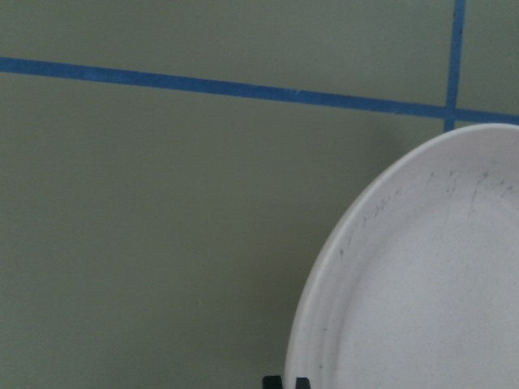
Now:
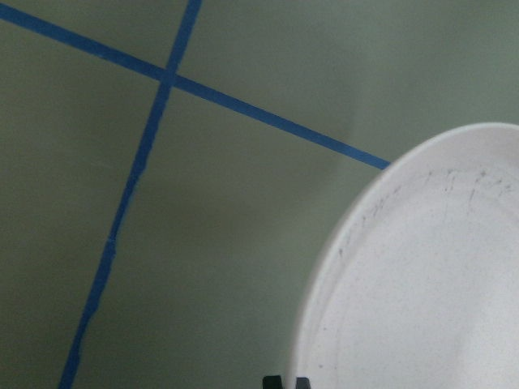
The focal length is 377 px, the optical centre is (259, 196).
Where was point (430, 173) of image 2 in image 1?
moved
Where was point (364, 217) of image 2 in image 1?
moved
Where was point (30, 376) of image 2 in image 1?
out of view
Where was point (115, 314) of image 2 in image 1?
hidden
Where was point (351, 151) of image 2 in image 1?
out of view
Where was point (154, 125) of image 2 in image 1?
hidden
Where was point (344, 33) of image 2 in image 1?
out of view
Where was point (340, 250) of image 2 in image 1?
moved
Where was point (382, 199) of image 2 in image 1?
moved
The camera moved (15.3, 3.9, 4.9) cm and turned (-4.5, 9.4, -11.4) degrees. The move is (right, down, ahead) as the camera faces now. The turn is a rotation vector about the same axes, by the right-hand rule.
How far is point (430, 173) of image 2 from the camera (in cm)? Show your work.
Same point in image 1: it moved, so can't triangulate
Depth by eye ≈ 18.8 cm
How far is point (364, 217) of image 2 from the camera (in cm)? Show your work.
Same point in image 1: it moved, so can't triangulate
Depth by eye ≈ 17.6 cm
